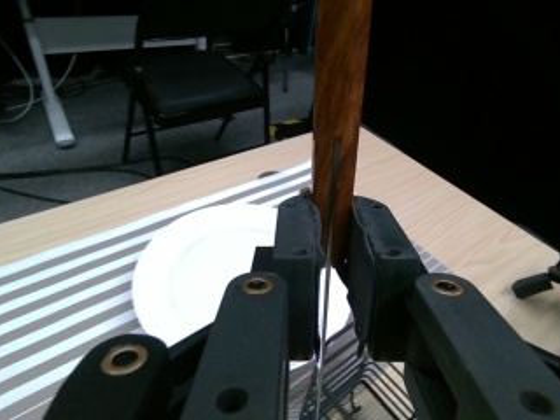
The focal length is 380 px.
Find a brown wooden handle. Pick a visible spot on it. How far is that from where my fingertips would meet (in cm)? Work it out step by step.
Where the fingertips would meet: at (331, 235), depth ≈ 11.4 cm
Brown wooden handle: at (340, 105), depth ≈ 8.6 cm
Ahead = object depth - fingertip depth = 8.6 - 11.4 = -2.8 cm
Right of the fingertips ≈ 0.0 cm
Down from the fingertips ≈ -3.1 cm
Straight-line distance = √(ahead² + right² + down²) = √((-2.8)² + 0.0² + (-3.1)²) = 4.2 cm
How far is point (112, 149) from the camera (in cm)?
163.7
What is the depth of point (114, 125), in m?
1.788
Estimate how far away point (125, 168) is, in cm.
154.9
